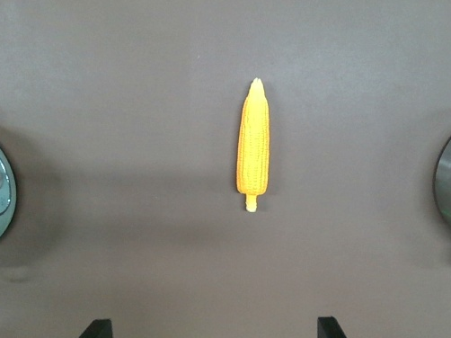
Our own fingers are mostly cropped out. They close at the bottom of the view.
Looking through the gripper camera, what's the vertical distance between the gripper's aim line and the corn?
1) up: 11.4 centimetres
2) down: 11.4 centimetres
1
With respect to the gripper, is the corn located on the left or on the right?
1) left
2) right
2
